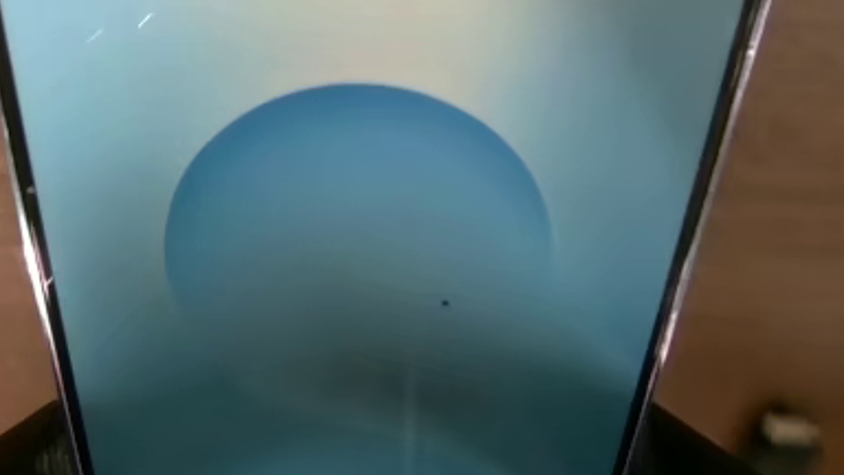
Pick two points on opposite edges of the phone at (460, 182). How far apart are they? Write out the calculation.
True size ≈ 7.2 cm
Opposite edges: (16, 182), (711, 182)
Apparent size = 711 - 16 = 695 px
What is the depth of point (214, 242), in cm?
7.6
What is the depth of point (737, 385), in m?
0.139
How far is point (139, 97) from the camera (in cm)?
6.9
